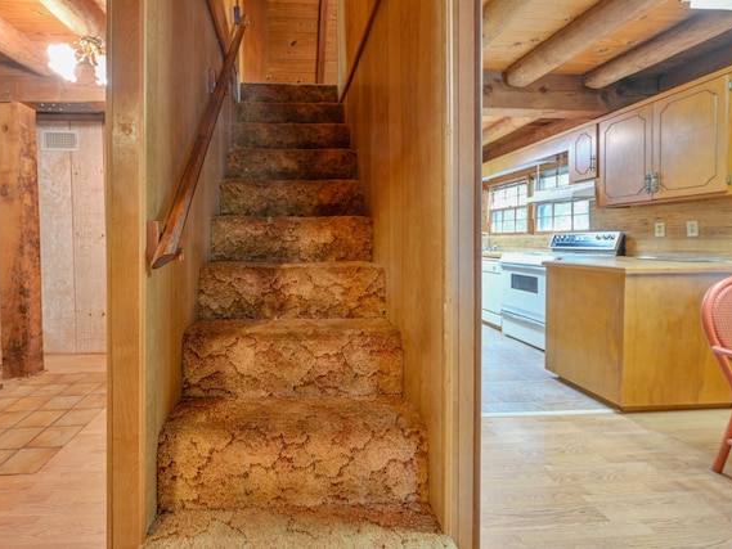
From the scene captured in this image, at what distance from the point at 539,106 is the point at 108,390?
13.3 feet

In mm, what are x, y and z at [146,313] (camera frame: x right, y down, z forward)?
(-650, 114, 1240)

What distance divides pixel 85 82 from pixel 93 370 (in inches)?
96.5

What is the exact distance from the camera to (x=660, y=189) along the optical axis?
3.21 metres

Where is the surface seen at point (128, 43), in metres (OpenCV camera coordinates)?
(-0.68, -0.66, 1.20)

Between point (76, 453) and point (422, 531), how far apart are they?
186 cm

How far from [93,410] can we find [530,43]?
402cm

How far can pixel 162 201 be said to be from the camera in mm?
1387

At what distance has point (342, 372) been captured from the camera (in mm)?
1672

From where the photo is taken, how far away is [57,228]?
13.7 feet

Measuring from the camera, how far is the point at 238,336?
1655 mm

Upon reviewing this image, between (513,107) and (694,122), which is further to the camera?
(513,107)

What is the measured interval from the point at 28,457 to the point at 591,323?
3.38m

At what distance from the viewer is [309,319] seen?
1.94 m

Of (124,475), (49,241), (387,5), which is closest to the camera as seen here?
(124,475)

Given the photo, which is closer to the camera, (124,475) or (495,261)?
(124,475)

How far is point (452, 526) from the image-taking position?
125 centimetres

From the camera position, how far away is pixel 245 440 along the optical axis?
1390 mm

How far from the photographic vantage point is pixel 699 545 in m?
1.50

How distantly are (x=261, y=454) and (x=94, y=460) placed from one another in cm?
124

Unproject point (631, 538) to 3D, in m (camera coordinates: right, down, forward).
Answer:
(0.95, 0.95, 1.54)

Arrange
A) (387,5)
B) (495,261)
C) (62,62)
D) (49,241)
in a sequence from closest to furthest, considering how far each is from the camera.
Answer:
1. (387,5)
2. (62,62)
3. (49,241)
4. (495,261)

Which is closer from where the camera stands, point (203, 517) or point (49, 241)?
point (203, 517)
